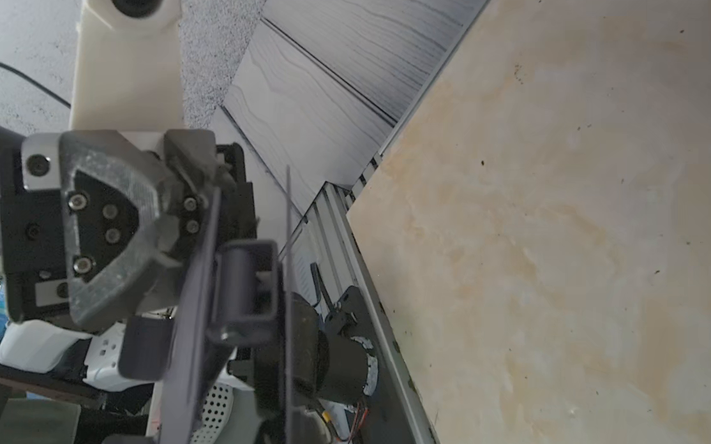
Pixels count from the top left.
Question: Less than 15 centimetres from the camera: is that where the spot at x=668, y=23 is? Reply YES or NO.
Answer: NO.

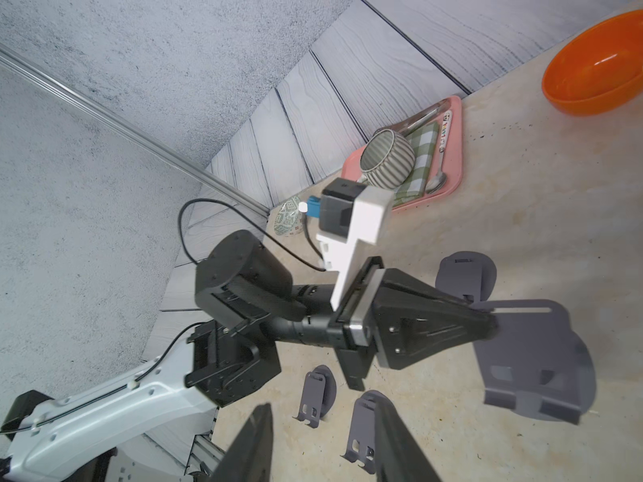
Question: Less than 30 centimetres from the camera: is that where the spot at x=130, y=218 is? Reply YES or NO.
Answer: NO.

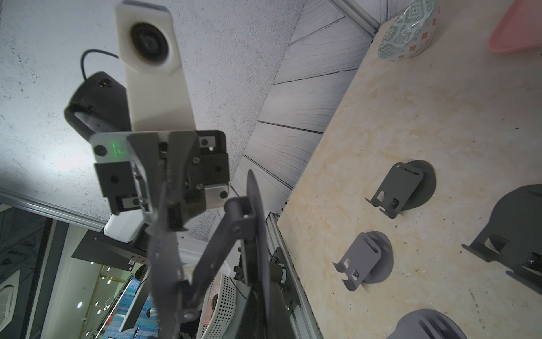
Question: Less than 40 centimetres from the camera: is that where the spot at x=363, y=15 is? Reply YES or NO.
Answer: NO.

